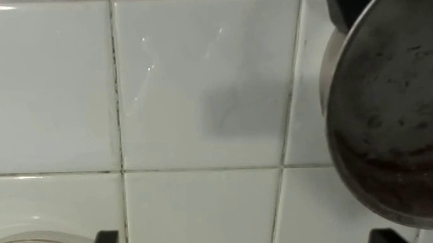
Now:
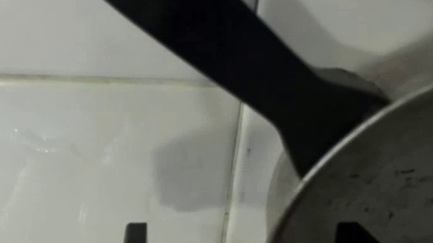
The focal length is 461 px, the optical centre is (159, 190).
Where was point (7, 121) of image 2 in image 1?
[141, 31]
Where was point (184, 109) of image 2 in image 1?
[260, 14]
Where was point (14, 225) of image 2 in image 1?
[139, 114]
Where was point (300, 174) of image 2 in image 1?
[348, 26]
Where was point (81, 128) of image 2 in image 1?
[190, 33]
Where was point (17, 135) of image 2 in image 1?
[147, 41]
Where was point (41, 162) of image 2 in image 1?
[161, 62]
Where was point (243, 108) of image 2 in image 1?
[300, 10]
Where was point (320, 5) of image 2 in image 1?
out of view
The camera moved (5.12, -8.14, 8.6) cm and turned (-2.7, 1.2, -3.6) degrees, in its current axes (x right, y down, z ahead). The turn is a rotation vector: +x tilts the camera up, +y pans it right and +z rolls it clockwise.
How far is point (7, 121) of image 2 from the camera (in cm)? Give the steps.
In image 1: (141, 31)
Lens distortion: small
Without the rotation = (141, 31) rotated by (2.7, -1.2, 3.6) degrees = (142, 5)
Parallax in x = 142 - 7 = 135 px
Pixels from centre = 142 - 159 = -17 px
Depth = (focal length * move right - pixels from centre * move ahead) / parallax = (461 * 5.12 - (-17) * 8.6) / 135 = (2360.32 - (-146.2)) / 135 = 2506.52 / 135 = 18.6 cm
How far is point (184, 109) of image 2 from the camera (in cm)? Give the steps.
In image 1: (260, 14)
Lens distortion: small
Without the rotation = (260, 14) rotated by (2.7, -1.2, 3.6) degrees = (263, -4)
Parallax in y = -4 - 109 = -113 px
Pixels from centre = -4 - 190 = -194 px
Depth = (focal length * move down - pixels from centre * move ahead) / parallax = (461 * (-8.14) - (-194) * 8.6) / (-113) = (-3752.54 - (-1668.4)) / (-113) = -2084.14 / (-113) = 18.4 cm
